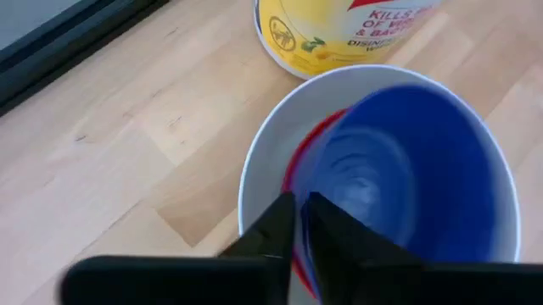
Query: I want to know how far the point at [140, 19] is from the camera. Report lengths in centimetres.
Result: Approx. 19.1 cm
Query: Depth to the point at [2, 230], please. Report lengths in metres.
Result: Approx. 0.158 m
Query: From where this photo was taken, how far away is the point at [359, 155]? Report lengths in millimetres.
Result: Approx. 165 mm
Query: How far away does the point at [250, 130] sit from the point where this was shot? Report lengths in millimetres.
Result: Approx. 194 mm
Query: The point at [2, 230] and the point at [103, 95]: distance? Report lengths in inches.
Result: Approx. 3.8 in
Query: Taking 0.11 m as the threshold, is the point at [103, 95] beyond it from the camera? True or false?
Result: True
